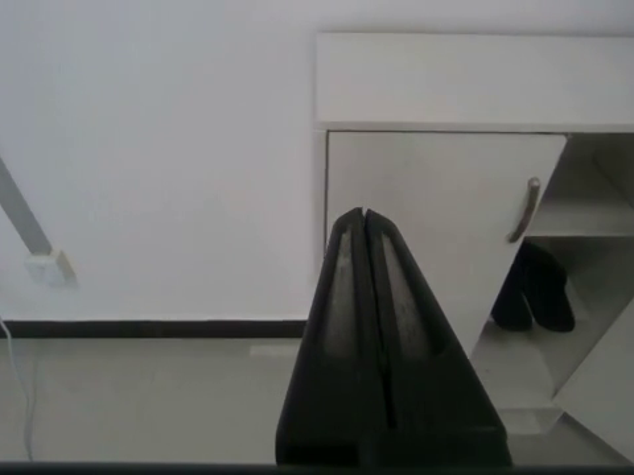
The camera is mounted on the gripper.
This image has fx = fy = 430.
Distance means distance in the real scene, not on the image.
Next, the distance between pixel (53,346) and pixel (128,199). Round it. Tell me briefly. Around 56 centimeters.
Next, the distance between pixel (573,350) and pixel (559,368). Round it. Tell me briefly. Around 8 centimeters.
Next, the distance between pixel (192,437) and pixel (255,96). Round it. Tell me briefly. Around 76 centimeters.
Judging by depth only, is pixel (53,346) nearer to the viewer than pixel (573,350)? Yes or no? no
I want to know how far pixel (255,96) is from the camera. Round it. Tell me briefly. That's 72 centimeters.
